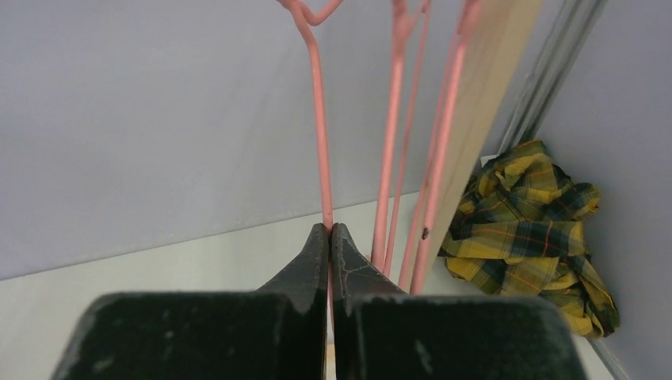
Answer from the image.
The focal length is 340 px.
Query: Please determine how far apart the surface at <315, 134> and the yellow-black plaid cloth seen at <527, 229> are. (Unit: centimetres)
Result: approximately 32.3 centimetres
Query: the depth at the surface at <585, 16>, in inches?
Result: approximately 17.2 inches
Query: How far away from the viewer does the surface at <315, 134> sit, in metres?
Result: approximately 0.521 metres
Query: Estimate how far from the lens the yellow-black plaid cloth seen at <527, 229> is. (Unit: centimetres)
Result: approximately 44.9 centimetres
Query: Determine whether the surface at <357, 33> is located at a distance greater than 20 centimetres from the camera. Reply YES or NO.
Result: YES
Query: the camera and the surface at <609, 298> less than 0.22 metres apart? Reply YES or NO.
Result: NO
